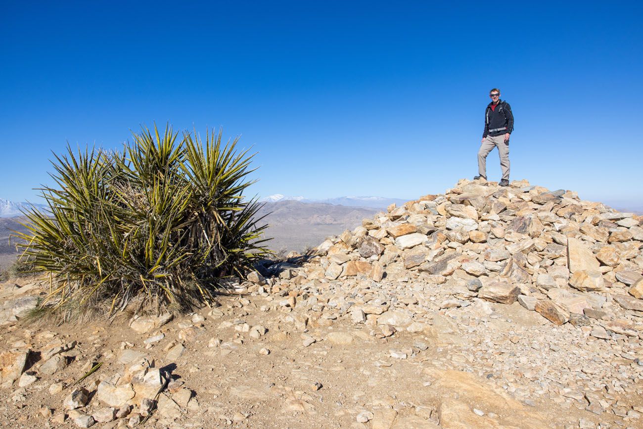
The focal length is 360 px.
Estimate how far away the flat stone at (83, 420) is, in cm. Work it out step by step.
Edge pixels: (73, 420), (94, 420)
True size ≈ 19.4 cm
Apparent size = 94 - 73 = 21 px
Distance = focal length · true size / apparent size = 360 · 19.4 / 21 = 332.6 cm
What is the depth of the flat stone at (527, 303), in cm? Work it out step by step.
Edge pixels: (517, 297), (537, 302)
True size ≈ 31.0 cm
Apparent size = √((537 - 517)² + (302 - 297)²) = 21 px
Distance = focal length · true size / apparent size = 360 · 31.0 / 21 = 531.4 cm
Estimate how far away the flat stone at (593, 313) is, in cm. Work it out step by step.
Edge pixels: (583, 311), (605, 315)
True size ≈ 32.8 cm
Apparent size = √((605 - 583)² + (315 - 311)²) = 22 px
Distance = focal length · true size / apparent size = 360 · 32.8 / 22 = 536.7 cm
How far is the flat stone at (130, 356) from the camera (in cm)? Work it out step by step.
Edge pixels: (118, 356), (146, 356)
True size ≈ 34.3 cm
Apparent size = 146 - 118 = 28 px
Distance = focal length · true size / apparent size = 360 · 34.3 / 28 = 441.0 cm
